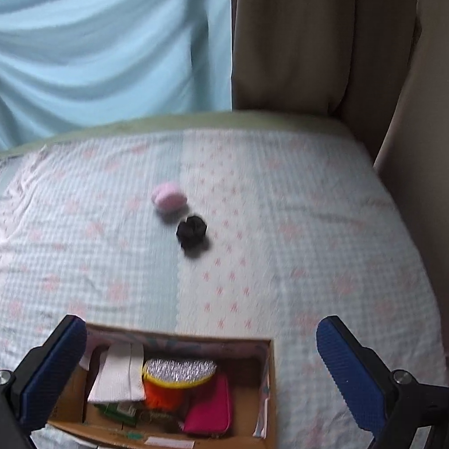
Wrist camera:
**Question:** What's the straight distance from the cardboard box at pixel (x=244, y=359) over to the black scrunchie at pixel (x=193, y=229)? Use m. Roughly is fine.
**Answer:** approximately 0.26m

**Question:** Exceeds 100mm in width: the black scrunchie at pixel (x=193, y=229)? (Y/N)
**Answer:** N

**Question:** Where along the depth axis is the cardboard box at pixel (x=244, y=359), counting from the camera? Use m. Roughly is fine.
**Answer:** approximately 0.41m

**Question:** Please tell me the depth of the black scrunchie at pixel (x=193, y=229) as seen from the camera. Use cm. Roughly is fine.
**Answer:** approximately 53cm

